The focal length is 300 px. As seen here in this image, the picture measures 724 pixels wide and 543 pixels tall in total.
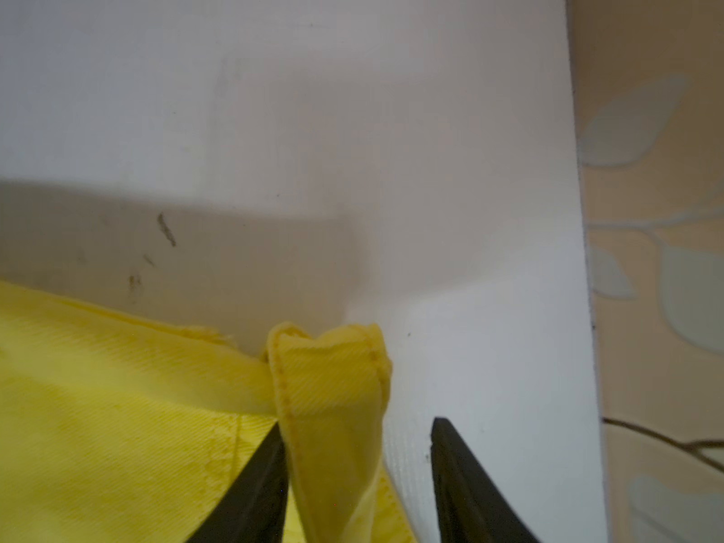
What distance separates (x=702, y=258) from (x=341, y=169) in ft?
0.75

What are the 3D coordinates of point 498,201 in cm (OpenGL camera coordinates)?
(7.6, 3.7, -16.9)

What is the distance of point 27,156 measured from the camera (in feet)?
0.35

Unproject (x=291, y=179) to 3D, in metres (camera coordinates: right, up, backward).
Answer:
(-0.031, 0.038, -0.135)

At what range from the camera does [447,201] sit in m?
0.16

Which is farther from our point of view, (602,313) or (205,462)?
(602,313)

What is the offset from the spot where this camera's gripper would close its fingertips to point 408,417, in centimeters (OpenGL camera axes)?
(2.5, -2.1, -6.1)

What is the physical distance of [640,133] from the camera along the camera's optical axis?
8.06 inches

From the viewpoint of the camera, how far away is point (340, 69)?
0.14m

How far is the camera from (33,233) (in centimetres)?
10.8

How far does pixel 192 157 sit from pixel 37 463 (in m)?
0.11

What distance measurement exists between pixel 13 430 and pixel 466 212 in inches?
7.83

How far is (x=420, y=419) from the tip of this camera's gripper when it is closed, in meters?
0.07

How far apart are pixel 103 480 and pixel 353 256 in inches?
4.80

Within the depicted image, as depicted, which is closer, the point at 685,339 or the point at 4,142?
the point at 4,142

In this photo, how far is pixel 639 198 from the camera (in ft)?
0.70

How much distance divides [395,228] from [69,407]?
0.464 feet

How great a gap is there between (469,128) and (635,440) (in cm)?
26.7

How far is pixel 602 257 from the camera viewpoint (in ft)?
0.80

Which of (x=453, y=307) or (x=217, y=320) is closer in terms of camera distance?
(x=217, y=320)

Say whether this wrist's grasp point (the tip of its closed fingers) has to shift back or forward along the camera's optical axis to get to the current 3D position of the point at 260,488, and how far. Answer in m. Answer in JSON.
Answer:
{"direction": "back", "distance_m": 0.028}

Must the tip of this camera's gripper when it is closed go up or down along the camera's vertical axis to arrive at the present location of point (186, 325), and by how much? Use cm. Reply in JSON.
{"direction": "up", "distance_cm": 2.8}

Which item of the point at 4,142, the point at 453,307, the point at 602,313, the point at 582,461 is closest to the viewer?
the point at 4,142

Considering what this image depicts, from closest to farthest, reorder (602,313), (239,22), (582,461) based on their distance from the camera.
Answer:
(239,22) → (582,461) → (602,313)

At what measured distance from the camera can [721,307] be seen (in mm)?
185

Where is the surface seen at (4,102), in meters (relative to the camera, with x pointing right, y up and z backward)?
(-0.124, 0.055, -0.104)

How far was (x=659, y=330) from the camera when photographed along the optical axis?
21.6 centimetres
